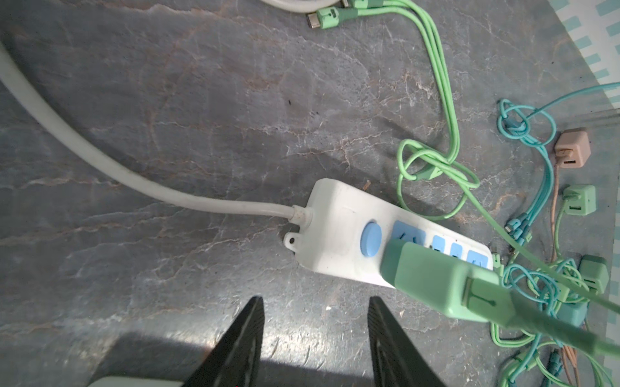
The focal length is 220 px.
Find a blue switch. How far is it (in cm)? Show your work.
Position in the image: (371, 234)
Endpoints: (371, 222), (371, 256)
Span in the image = 256 − 222 = 34 px
Actual span ≈ 2.0 cm
Depth = focal length × actual span / span in the image = 220 × 2.0 / 34 = 12.9 cm
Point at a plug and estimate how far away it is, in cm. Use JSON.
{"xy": [571, 147], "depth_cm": 31.5}
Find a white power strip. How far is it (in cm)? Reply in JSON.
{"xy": [339, 246], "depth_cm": 12.5}
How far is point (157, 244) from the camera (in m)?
0.11
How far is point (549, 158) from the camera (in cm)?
32.5
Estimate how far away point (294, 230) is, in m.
0.14
